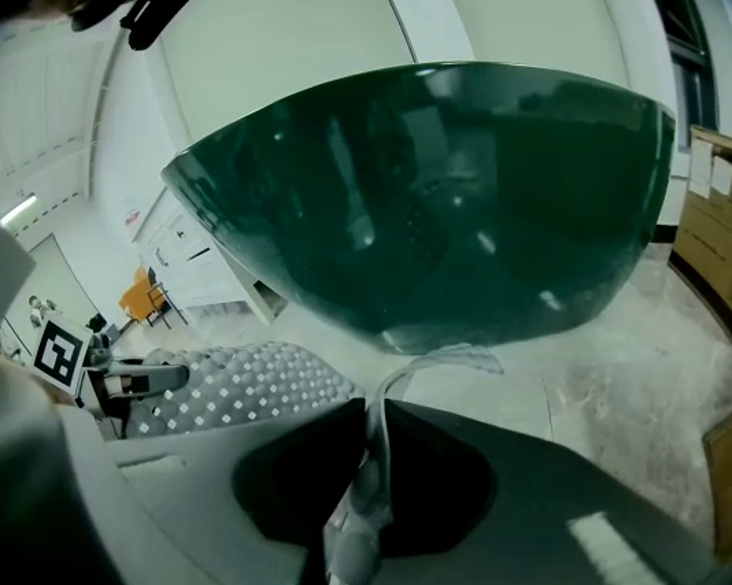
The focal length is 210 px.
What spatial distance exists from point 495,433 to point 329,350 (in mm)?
549

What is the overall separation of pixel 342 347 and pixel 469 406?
36.1 cm

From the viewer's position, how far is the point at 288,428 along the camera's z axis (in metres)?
0.070

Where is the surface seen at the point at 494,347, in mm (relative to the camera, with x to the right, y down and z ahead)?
(301, 129, 428)

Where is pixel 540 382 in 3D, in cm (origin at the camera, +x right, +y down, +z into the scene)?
(35.8, 18.6, 32.3)

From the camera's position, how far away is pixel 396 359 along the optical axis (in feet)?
1.606

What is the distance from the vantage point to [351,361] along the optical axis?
0.522m

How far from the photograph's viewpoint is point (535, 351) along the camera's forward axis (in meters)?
0.385

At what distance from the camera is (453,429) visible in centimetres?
6.7

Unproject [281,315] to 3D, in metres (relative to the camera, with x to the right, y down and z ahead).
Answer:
(-0.339, 0.092, 0.802)

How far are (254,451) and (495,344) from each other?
0.503m

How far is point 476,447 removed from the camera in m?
0.053

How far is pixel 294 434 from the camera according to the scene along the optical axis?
66 millimetres

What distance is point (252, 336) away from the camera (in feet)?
2.415

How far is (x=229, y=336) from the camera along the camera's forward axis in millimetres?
780

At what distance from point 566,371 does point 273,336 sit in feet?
2.797
